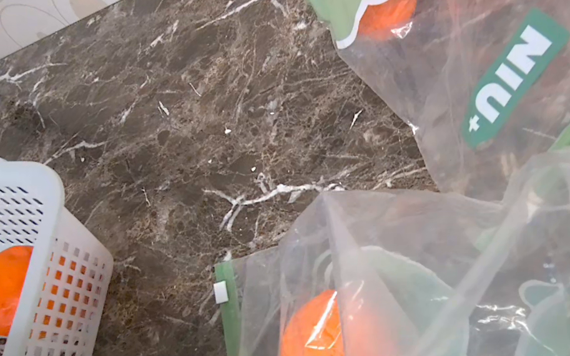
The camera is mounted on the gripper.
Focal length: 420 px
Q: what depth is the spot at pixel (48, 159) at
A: 59.3 centimeters.
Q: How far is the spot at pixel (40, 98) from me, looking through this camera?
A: 66.5 centimeters.
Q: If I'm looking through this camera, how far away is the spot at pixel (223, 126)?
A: 43.6 centimeters.
